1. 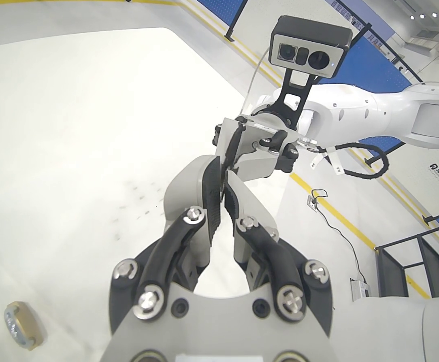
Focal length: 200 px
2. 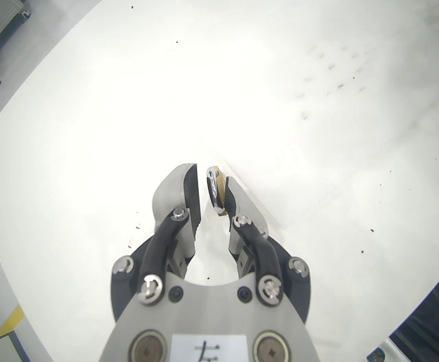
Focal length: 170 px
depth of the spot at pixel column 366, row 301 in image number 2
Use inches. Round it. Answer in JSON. {"value_in": 6}
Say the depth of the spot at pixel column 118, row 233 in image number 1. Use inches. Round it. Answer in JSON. {"value_in": 10}
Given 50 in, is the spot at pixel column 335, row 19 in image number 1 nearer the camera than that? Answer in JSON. {"value": false}
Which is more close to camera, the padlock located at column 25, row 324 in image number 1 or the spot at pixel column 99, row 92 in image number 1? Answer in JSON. {"value": "padlock located at column 25, row 324 in image number 1"}
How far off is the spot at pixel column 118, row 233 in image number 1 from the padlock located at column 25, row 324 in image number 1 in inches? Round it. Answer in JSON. {"value_in": 5}
